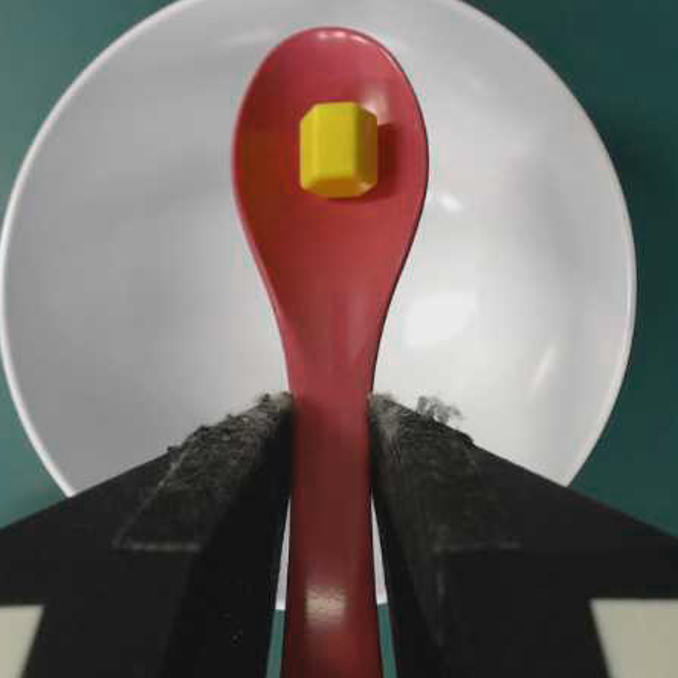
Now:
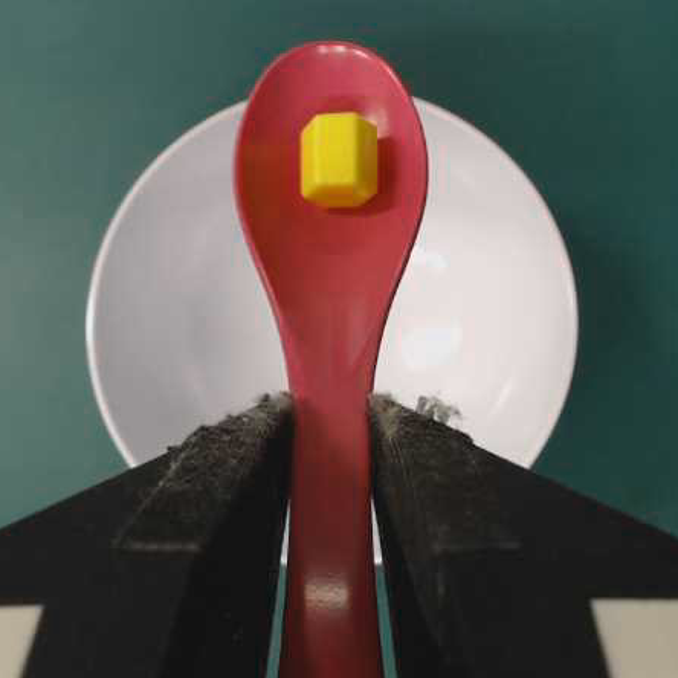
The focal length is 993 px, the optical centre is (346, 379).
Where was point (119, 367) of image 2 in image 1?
[46, 356]
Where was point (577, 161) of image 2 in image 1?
[627, 54]
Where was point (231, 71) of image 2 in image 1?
out of view
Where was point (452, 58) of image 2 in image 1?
out of view
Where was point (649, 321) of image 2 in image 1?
out of view
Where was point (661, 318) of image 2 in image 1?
out of view
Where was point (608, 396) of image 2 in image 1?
[670, 355]
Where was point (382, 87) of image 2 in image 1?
moved
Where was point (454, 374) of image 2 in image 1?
[475, 339]
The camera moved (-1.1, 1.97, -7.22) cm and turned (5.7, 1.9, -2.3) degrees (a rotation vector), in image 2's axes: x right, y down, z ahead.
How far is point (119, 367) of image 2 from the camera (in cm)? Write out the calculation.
In image 1: (46, 356)
Lens distortion: small
Without the rotation = (46, 356) rotated by (-5.7, -1.9, 2.3) degrees = (8, 442)
Parallax in x = 8 − 119 = -111 px
Pixels from centre = 8 − 346 = -338 px
Depth = (focal length × move right − pixels from centre × move ahead) ÷ parallax = (993 × (-1.1) − (-338) × (-7.22)) ÷ (-111) = (-1092.3 − 2440.36) ÷ (-111) = -3532.66 ÷ (-111) = 31.8 cm
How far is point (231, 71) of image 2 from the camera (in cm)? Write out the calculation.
In image 1: out of view, so can't triangulate
Estimated depth ≈ 39.5 cm
